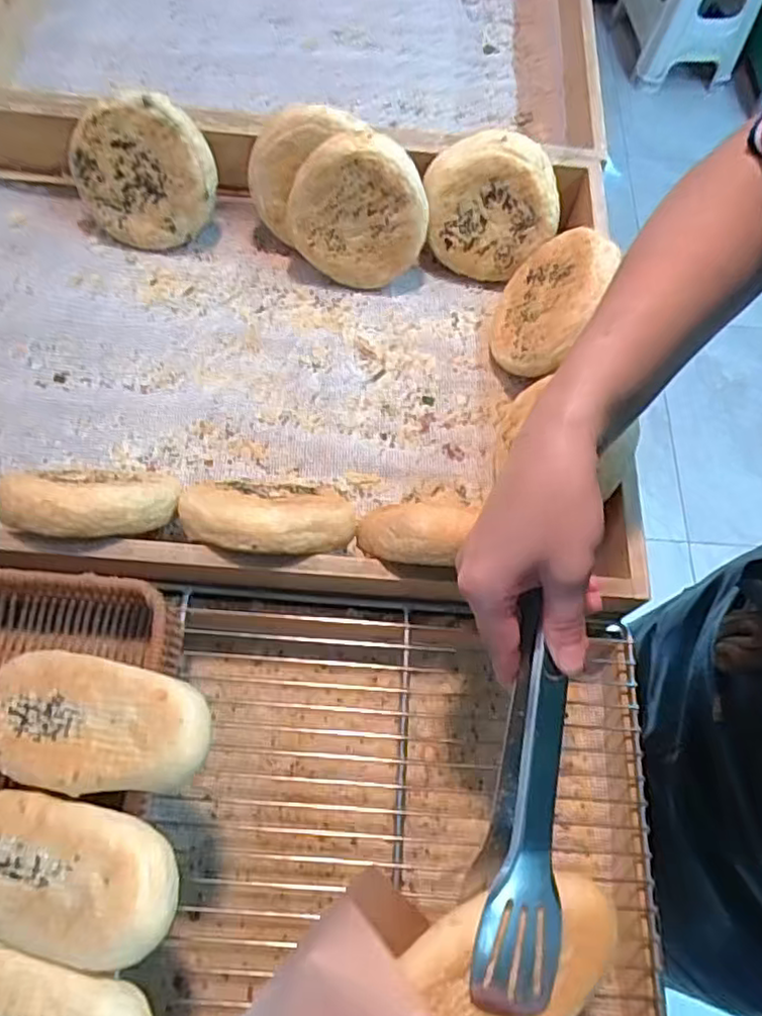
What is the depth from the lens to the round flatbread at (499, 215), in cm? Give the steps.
Edges: (492, 128), (492, 284)
Actual size across the line of sight ≈ 13.6 cm
Size in the image = 284 - 128 = 156 px
Focal length ≈ 650 px
Distance from the camera = focal length · actual size / size in the image = 650 · 13.6 / 156 = 56.7 cm
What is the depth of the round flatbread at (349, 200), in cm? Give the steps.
Edges: (358, 131), (357, 290)
Actual size across the line of sight ≈ 13.5 cm
Size in the image = √((358 - 357)² + (290 - 131)²) = 159 px
Distance from the camera = focal length · actual size / size in the image = 650 · 13.5 / 159 = 55.2 cm
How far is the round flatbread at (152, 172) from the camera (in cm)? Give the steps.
Edges: (143, 92), (143, 251)
Actual size across the line of sight ≈ 13.8 cm
Size in the image = 251 - 92 = 159 px
Distance from the camera = focal length · actual size / size in the image = 650 · 13.8 / 159 = 56.4 cm
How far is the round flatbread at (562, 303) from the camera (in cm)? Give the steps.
Edges: (595, 230), (502, 370)
Actual size across the line of sight ≈ 13.6 cm
Size in the image = √((595 - 502)² + (370 - 230)²) = 168 px
Distance from the camera = focal length · actual size / size in the image = 650 · 13.6 / 168 = 52.6 cm
